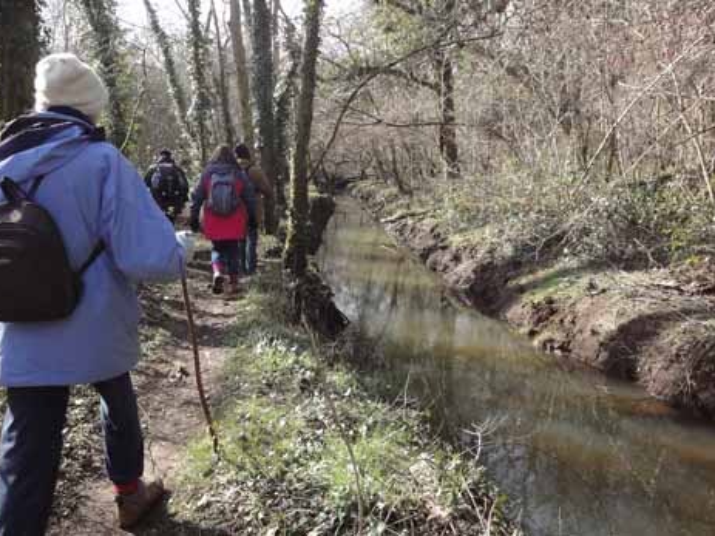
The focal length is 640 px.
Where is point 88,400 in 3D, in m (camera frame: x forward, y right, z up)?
(4.77, -1.97, -0.97)

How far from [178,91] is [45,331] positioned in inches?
802

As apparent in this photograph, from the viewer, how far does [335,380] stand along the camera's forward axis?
5994 millimetres

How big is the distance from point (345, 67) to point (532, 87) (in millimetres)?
3833

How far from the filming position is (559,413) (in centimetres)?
741

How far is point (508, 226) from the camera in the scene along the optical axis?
526 inches

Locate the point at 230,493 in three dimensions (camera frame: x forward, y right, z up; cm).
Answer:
(361, -71, -126)

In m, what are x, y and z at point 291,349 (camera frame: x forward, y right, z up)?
(6.40, -0.66, -0.81)

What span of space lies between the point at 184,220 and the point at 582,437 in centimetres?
1356

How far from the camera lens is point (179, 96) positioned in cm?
2149

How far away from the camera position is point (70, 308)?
8.55 ft

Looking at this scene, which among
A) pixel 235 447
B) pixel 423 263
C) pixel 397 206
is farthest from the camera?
pixel 397 206

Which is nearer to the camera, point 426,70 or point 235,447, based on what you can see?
point 235,447

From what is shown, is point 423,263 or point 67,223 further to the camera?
point 423,263

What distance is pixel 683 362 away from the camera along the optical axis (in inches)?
289

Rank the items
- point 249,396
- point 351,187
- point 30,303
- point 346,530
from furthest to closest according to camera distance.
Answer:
1. point 351,187
2. point 249,396
3. point 346,530
4. point 30,303

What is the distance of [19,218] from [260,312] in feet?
17.9

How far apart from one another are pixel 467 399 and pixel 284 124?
11255 millimetres

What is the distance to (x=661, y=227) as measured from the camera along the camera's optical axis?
1049 cm

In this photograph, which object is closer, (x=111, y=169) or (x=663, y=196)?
(x=111, y=169)

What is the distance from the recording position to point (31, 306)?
8.35 ft

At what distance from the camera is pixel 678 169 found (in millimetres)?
11079

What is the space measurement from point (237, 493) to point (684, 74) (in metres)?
8.47
